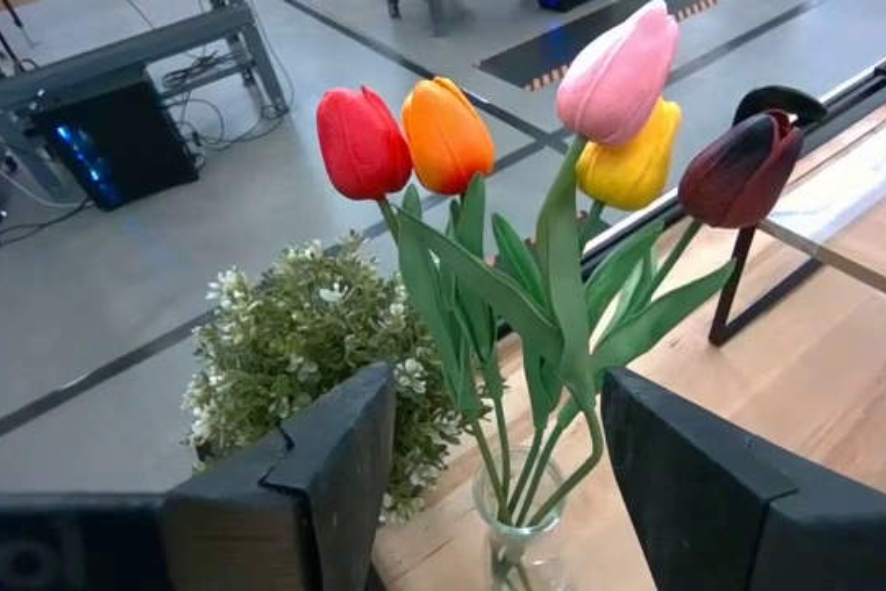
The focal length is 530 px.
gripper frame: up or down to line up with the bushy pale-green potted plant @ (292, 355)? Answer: down
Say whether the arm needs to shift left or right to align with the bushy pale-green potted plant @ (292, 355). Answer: left
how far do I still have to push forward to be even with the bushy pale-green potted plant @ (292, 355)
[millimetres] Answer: approximately 135 millimetres
